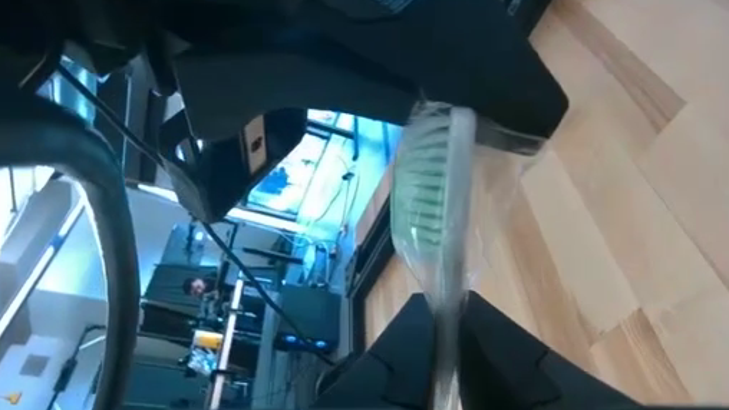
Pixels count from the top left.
> is pixel (x=13, y=261) further away than 210 cm from cam
(A) No (B) Yes
B
> Depth check: which is nearer the camera, pixel (x=604, y=254) or the green-bristled toothbrush at (x=426, y=202)?
(A) the green-bristled toothbrush at (x=426, y=202) (B) pixel (x=604, y=254)
A
> Find the real distance, not the image one, between pixel (x=475, y=136) and the green-bristled toothbrush at (x=426, y=202).
(A) 1.6 cm (B) 3.2 cm
A
> How far off is pixel (x=475, y=136) from whoever took this picture?
(A) 9.0 cm (B) 17.6 cm
A
